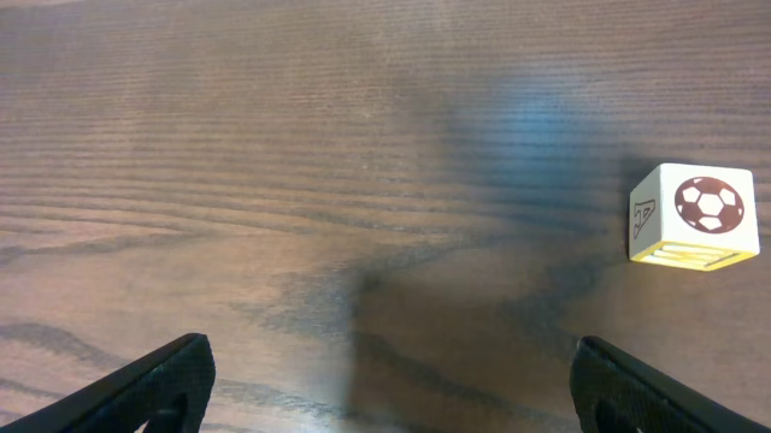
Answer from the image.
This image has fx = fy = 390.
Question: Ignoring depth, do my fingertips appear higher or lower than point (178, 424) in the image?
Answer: higher

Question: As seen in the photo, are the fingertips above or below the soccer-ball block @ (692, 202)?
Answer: below

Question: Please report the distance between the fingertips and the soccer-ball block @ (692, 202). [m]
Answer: 0.122 metres

